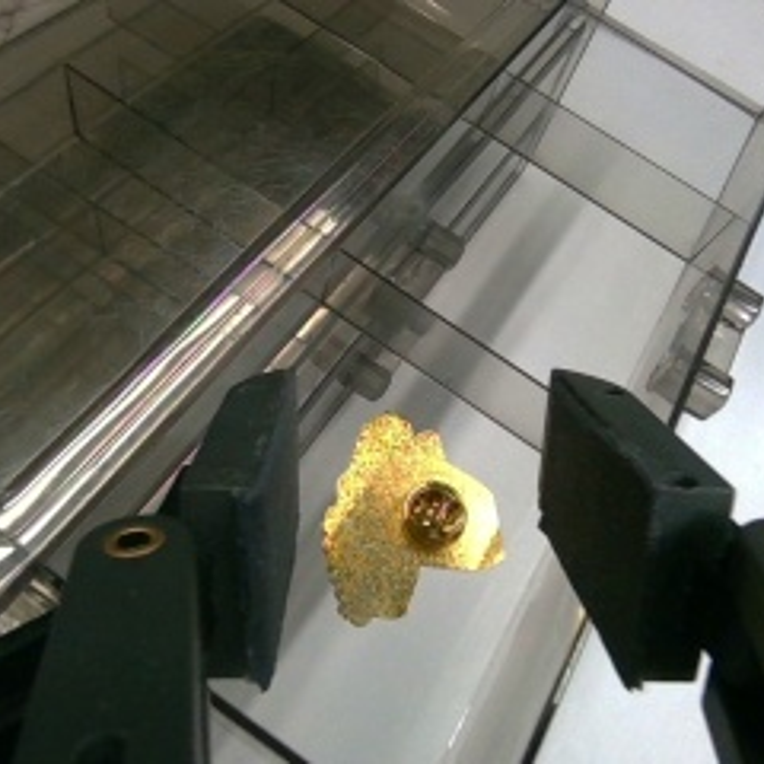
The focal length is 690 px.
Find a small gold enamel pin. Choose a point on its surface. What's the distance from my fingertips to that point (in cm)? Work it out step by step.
Where the fingertips would meet: at (425, 421), depth ~ 11.2 cm
Small gold enamel pin: at (412, 517), depth ~ 9.6 cm
Ahead = object depth - fingertip depth = 9.6 - 11.2 = -1.6 cm
Right of the fingertips ~ -0.3 cm
Down from the fingertips ~ 1.2 cm
Distance = sqrt(ahead**2 + right**2 + down**2) = sqrt((-1.6)**2 + (-0.3)**2 + 1.2**2) = 2.0 cm
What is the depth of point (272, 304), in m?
0.104
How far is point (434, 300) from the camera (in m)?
0.238
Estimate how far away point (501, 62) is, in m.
0.140
